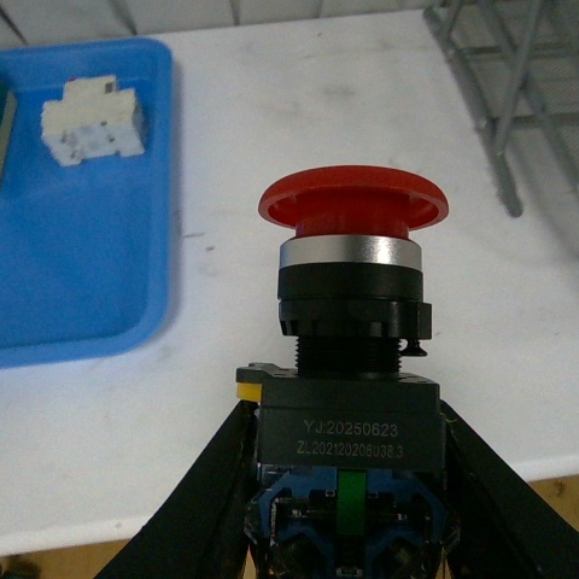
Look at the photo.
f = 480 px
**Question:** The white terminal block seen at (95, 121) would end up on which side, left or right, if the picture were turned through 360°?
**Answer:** left

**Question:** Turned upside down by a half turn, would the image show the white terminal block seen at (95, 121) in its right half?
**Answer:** yes

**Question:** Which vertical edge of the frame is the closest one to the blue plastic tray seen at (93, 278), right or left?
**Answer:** left

